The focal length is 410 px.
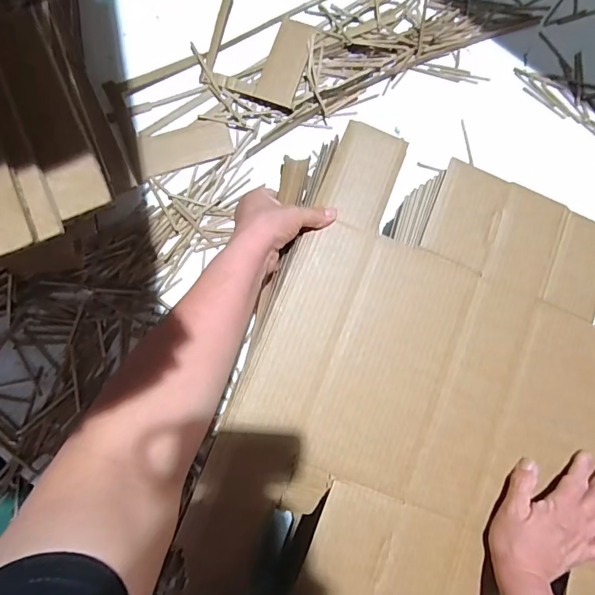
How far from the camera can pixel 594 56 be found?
607 millimetres

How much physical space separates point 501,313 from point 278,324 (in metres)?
0.245

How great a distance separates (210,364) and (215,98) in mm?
390

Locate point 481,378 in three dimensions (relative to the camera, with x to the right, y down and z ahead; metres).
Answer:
(0.196, 0.086, 0.439)

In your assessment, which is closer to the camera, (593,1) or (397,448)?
(397,448)

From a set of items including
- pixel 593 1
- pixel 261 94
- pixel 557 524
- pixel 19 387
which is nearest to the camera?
pixel 557 524

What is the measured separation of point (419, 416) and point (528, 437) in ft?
0.404

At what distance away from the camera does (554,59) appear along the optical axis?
23.60 inches

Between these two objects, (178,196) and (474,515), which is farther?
(178,196)

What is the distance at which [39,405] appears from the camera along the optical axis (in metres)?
0.489

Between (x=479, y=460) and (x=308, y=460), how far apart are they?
0.182m

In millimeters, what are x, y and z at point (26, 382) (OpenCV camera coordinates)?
(-323, 101, 491)

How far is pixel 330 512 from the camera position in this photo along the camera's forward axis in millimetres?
407

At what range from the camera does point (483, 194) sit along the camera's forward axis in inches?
18.21

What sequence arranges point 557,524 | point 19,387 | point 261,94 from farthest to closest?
point 261,94, point 19,387, point 557,524

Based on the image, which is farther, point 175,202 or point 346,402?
point 175,202

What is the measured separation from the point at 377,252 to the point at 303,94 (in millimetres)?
259

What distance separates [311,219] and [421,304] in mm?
149

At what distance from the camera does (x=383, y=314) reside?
1.429ft

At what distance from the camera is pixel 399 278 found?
0.443 meters

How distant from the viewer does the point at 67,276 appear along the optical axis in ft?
1.646

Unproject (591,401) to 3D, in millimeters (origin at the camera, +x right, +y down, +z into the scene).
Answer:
(322, 114, 452)

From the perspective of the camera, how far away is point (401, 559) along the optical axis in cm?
41.1
